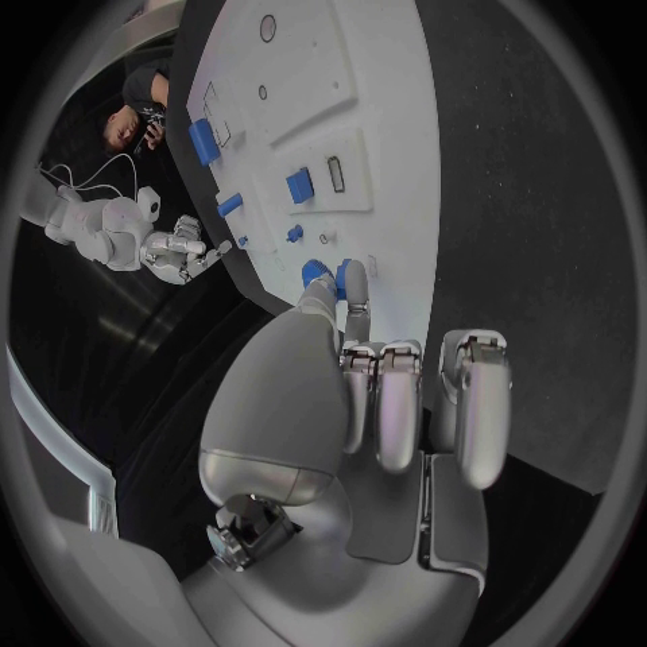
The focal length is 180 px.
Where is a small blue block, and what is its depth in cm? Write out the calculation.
Position in the image: (299, 185)
Opposite edges: (296, 174), (305, 199)
Span in pixels = sqrt((305 - 296)^2 + (199 - 174)^2) = 27 px
True span: about 2.0 cm
Distance = focal length * true span / span in pixels = 180 * 2.0 / 27 = 13.3 cm
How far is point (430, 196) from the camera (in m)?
0.099
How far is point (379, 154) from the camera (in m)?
0.105
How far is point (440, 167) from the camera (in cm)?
8.5
